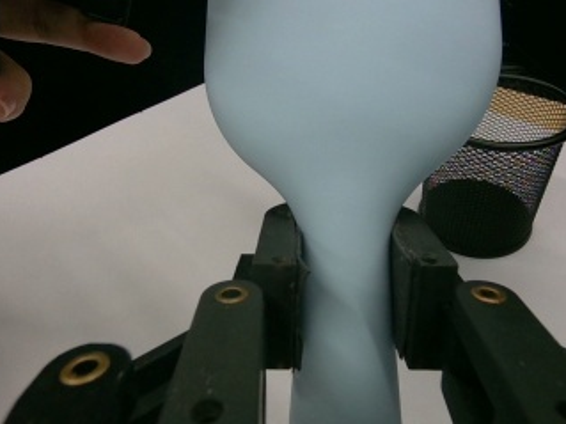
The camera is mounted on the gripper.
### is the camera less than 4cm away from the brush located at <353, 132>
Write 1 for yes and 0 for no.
0

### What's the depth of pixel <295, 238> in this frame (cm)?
8.6cm from the camera.

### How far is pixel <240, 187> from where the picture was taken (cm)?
Pixel <240, 187> sits about 36.5cm away.

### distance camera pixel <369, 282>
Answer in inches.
About 3.4in from the camera.

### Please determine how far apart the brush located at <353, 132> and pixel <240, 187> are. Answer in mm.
Roughly 289mm.

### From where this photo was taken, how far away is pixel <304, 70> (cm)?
About 7.9cm from the camera.

